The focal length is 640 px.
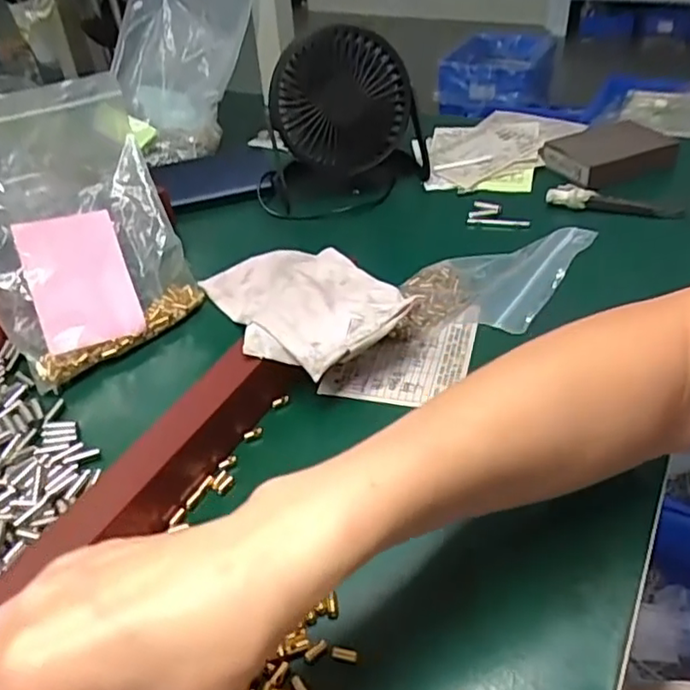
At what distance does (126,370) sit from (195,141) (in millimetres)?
306

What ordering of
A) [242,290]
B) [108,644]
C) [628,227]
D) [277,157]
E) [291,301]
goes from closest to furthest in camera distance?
[108,644]
[291,301]
[242,290]
[628,227]
[277,157]

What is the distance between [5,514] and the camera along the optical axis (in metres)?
0.340

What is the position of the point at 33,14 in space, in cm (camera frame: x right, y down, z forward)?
(-36.3, -38.5, 74.4)

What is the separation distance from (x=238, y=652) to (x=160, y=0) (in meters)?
0.644

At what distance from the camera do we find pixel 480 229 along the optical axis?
547 millimetres

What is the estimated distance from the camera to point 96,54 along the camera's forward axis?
0.771 m

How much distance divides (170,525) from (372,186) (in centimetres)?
39.4

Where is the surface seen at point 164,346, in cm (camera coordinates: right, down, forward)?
(-13.3, 0.1, 47.0)

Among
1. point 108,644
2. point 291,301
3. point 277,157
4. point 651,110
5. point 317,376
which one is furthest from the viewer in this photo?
point 651,110

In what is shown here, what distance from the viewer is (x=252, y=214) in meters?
0.603

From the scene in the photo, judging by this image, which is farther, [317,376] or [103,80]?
[103,80]

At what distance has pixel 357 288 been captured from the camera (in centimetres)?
41.4

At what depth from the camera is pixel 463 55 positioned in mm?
1972

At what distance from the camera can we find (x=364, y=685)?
0.935 feet

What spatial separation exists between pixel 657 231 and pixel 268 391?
367 mm

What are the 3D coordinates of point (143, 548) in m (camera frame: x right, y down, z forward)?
(-0.065, 0.066, 0.207)

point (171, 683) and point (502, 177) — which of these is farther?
point (502, 177)

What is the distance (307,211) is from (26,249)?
9.80 inches

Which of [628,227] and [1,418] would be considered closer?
[1,418]

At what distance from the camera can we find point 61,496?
35.2 centimetres

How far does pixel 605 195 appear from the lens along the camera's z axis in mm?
540

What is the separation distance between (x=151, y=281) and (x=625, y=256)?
15.80 inches
